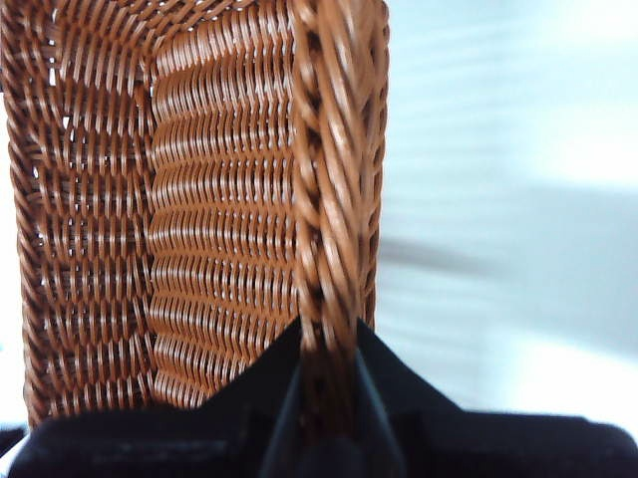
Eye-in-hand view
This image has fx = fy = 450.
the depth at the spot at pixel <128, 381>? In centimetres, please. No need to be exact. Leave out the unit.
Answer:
24
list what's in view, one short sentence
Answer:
A woven basket with a braided rim, black gripper fingers at the bottom edge, and a blurry pale surface on the right.
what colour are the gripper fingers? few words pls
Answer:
Black
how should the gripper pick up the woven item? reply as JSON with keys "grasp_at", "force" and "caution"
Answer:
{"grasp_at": "the thick braided rim", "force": "moderate", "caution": "keep the grip steady so the weave isn't crushed or snagged"}
